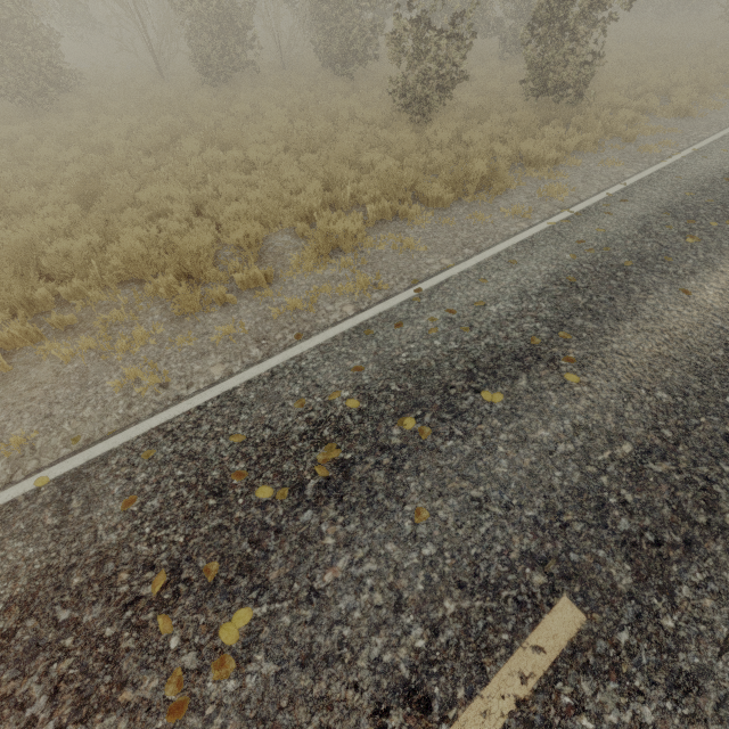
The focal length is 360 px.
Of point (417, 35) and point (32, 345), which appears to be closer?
point (32, 345)

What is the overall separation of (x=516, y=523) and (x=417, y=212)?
606cm

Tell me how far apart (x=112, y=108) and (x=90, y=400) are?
1472 cm

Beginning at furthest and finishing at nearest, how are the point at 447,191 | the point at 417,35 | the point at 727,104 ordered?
the point at 727,104
the point at 417,35
the point at 447,191

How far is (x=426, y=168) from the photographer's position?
9.16 metres

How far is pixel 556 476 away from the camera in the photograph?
10.5 ft

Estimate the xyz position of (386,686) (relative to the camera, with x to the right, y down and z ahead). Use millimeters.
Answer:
(141, 2043, 2314)

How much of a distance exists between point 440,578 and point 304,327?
11.4 ft

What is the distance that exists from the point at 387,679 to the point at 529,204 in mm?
8071

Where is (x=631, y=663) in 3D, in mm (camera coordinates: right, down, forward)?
(1715, 1919, 2340)

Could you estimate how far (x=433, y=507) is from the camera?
308 centimetres

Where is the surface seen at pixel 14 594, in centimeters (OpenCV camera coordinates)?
(-270, 177, 281)

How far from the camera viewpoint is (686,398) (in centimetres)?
372

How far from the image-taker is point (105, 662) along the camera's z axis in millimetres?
2475

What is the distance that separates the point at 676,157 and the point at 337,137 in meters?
8.52

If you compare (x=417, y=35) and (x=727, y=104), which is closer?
(x=417, y=35)

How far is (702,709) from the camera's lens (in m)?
2.19

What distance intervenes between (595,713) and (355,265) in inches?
224

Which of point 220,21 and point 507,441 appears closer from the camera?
point 507,441

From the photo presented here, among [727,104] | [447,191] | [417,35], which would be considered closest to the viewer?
[447,191]

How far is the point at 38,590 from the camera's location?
2.82m

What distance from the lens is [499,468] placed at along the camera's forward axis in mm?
3291

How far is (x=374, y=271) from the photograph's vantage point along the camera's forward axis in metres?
6.04
